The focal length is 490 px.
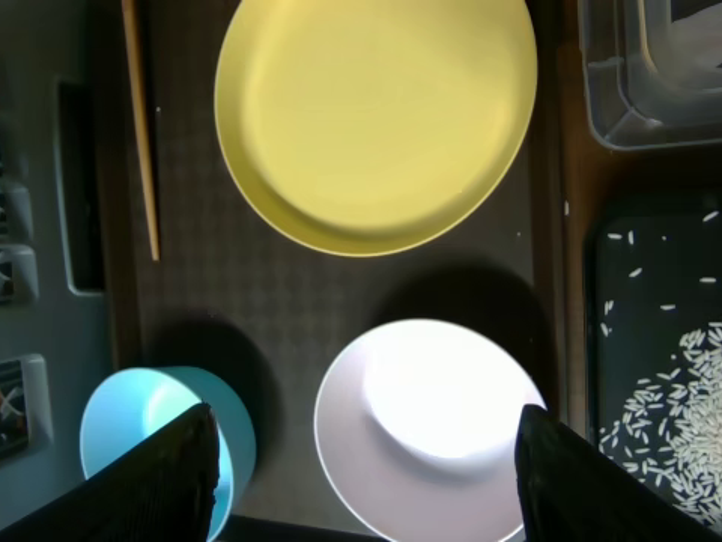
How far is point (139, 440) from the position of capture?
0.354 m

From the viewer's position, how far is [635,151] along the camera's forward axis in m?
0.242

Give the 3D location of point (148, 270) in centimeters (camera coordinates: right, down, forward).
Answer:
(-15.2, -0.1, 34.8)

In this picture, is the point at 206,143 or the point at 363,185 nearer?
the point at 363,185

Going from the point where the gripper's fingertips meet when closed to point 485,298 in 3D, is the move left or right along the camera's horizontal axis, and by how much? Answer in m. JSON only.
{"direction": "right", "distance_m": 0.069}

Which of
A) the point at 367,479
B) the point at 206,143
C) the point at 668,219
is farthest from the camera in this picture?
the point at 206,143

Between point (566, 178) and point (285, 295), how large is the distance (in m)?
0.178

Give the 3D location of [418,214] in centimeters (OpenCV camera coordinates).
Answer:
(3.3, -3.2, 27.7)

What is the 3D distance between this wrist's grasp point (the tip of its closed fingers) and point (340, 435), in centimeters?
18.8

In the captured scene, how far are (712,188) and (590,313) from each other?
0.082m

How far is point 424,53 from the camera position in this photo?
269mm

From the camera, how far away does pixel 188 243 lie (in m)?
0.334

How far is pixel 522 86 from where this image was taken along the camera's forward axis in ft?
0.803

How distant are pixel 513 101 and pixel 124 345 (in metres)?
0.305

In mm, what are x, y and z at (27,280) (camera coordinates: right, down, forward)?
(-211, 6, 306)

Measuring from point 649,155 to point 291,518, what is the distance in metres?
0.304

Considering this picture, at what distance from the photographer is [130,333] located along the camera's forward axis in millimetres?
353

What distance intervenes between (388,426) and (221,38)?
26.7 cm

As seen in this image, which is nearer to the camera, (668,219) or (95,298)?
(668,219)

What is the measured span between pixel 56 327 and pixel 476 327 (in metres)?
0.271

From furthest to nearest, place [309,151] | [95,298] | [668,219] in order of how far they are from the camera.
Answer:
[95,298] → [309,151] → [668,219]

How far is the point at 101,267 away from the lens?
352 millimetres

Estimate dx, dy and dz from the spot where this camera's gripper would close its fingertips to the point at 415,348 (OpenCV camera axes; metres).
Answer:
(0.032, 0.010, 0.186)

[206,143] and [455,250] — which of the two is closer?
[455,250]

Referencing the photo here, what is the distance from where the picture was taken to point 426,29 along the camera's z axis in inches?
10.53

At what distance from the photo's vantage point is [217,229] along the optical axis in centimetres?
32.6

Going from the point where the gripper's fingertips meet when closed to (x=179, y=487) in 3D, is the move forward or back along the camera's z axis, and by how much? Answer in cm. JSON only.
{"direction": "back", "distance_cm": 2.0}
